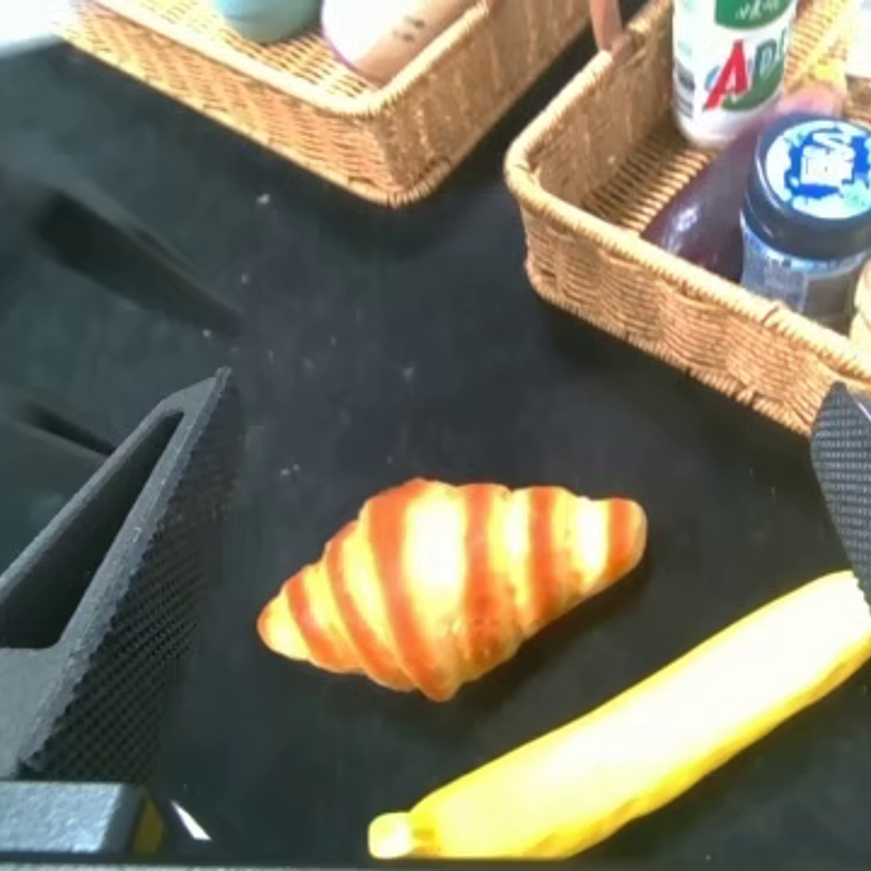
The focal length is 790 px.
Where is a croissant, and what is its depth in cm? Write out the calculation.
Position in the image: (460, 564)
Opposite edges: (391, 490), (510, 655)
Size in the image = √((510 − 391)² + (655 − 490)²) = 203 px
True size ≈ 7.6 cm
Depth = focal length × true size ÷ size in the image = 790 × 7.6 ÷ 203 = 29.6 cm
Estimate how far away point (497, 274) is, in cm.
39.3
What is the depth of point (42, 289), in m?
0.46
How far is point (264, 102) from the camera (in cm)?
42.8
